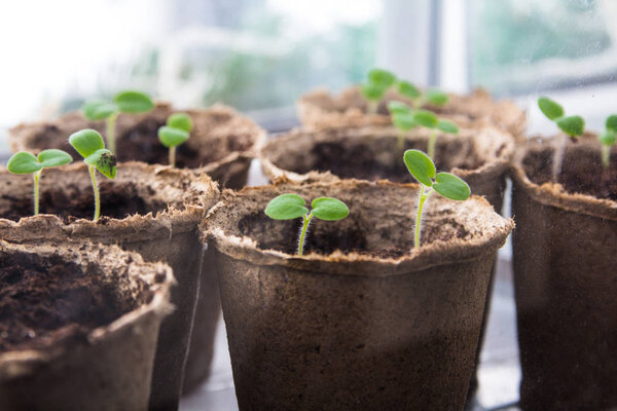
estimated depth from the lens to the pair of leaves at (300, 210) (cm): 24.9
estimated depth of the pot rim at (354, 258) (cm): 23.1
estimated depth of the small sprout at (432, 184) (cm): 24.9
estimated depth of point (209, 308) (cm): 33.7
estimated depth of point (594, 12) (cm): 29.6
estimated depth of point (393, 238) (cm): 28.7
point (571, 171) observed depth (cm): 29.7
